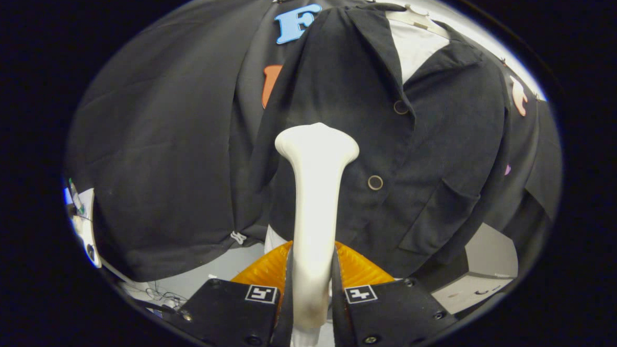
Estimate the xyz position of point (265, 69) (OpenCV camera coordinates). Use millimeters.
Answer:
(-217, -585, 655)

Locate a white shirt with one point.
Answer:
(412,45)

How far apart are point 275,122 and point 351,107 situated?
0.477 ft

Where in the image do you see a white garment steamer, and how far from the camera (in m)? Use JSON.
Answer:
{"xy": [315, 194], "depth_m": 0.132}

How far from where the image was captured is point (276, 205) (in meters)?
0.333

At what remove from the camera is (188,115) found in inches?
22.59

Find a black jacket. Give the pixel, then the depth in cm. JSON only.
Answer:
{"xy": [373, 131], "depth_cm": 21.5}

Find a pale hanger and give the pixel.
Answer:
(420, 21)

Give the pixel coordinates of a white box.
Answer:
(473, 288)

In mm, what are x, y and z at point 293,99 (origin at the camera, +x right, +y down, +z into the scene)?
(-26, -146, 263)

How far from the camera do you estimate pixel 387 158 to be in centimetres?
21.8

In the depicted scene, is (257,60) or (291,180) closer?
(291,180)

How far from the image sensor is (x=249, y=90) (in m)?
0.709

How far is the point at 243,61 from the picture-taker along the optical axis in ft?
2.085

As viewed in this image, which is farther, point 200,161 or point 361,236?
point 200,161

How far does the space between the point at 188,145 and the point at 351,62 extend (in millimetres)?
787

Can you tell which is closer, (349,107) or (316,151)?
(316,151)

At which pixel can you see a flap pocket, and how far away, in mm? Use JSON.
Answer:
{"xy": [439, 215], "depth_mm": 210}

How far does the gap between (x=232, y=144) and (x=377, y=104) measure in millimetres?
859

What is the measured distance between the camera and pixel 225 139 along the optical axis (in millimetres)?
827

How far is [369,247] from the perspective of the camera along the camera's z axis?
0.869ft

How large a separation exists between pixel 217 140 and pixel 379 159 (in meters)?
0.832

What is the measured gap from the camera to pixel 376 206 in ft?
0.788
